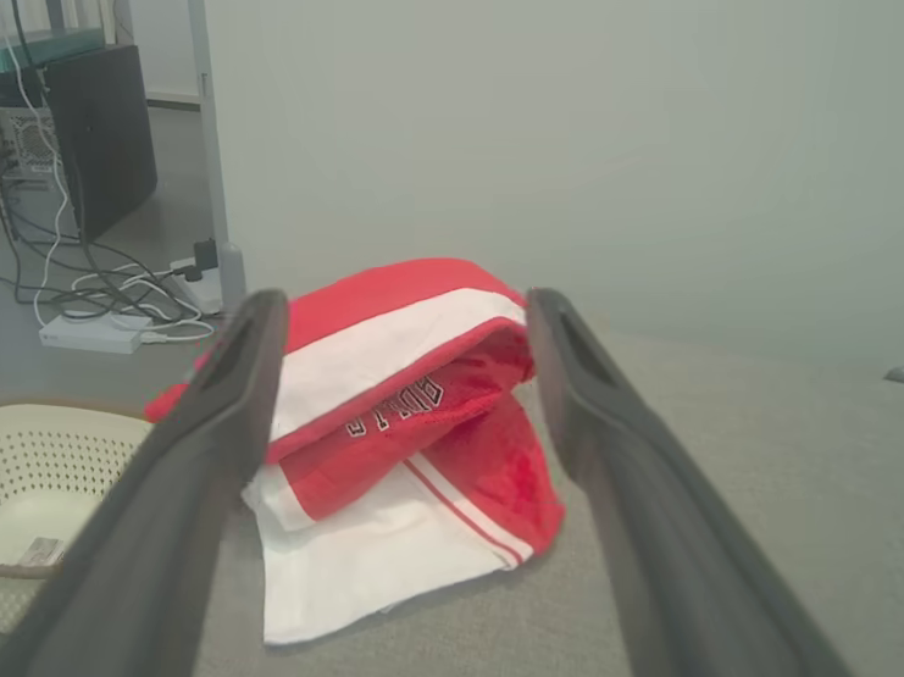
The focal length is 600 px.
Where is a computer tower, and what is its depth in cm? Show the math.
Location: (87, 123)
Opposite edges: (54, 61), (90, 240)
Span in the image = √((90 − 54)² + (240 − 61)²) = 183 px
True span ≈ 44.2 cm
Distance = focal length × true span ÷ span in the image = 600 × 44.2 ÷ 183 = 144.9 cm
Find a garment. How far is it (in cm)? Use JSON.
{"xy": [400, 495], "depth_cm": 31.5}
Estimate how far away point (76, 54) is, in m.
1.423
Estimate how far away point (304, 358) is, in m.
0.301
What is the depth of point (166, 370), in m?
1.151
